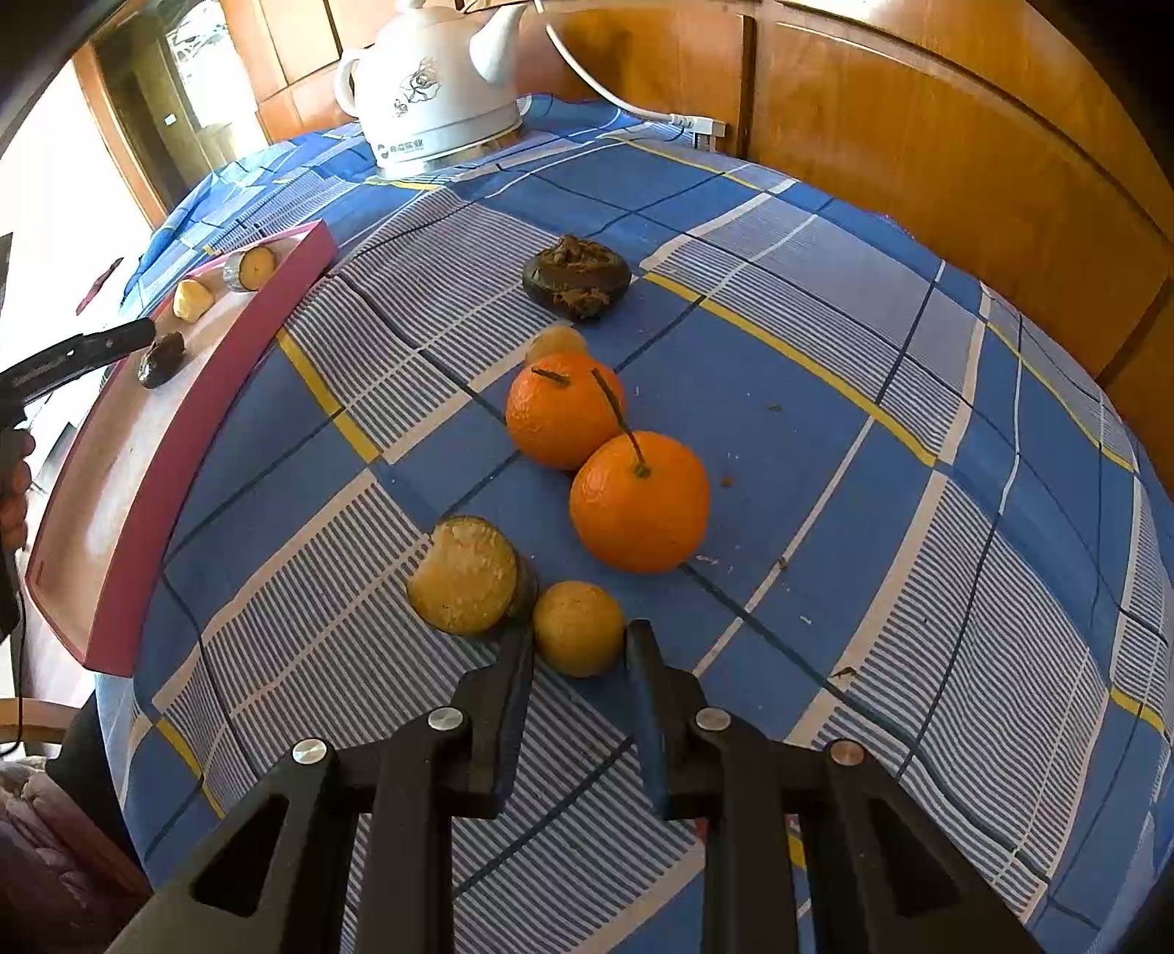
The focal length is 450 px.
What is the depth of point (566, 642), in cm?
11.2
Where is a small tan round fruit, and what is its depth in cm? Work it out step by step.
Pixel: (577, 617)
Edges: (578, 581), (578, 676)
Size in pixels = 676 − 581 = 95 px
Actual size ≈ 2.6 cm
Depth = focal length × actual size ÷ size in pixels = 450 × 2.6 ÷ 95 = 12.3 cm
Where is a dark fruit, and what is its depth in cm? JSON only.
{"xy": [577, 279], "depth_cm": 17.6}
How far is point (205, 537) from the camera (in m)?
0.14
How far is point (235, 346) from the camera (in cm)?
18.0
